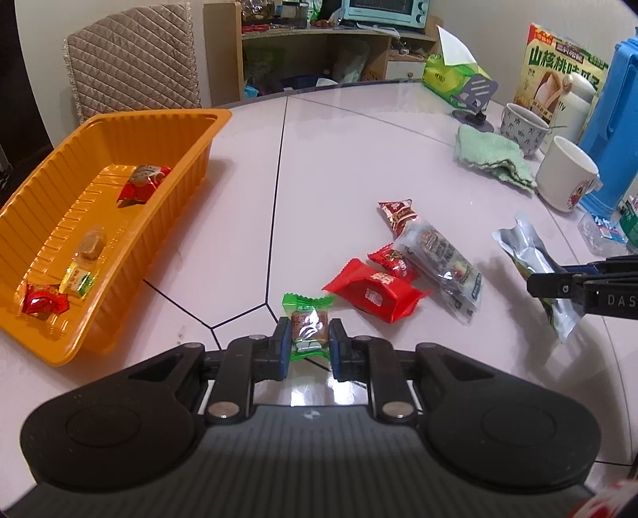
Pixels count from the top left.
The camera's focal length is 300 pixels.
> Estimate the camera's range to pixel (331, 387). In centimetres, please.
17.7 centimetres
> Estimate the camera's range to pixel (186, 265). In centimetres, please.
23.1 centimetres
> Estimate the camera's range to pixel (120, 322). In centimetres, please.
18.9 centimetres
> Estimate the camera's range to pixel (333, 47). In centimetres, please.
111.9 centimetres
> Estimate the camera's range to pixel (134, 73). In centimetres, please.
68.8 centimetres
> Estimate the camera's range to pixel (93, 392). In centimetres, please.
5.5 centimetres
